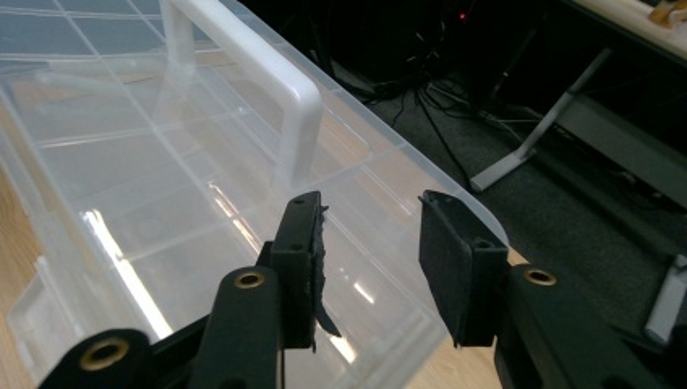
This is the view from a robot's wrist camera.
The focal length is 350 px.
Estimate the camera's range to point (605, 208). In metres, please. 1.6 m.
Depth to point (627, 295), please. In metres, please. 1.3 m.
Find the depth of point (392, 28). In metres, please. 1.6 m.
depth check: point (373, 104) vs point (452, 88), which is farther Point (452, 88).
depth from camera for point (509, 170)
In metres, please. 1.6 m.
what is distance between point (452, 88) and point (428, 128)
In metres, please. 0.4 m.
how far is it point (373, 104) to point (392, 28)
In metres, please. 0.3 m.
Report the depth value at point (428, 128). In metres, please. 1.7 m.
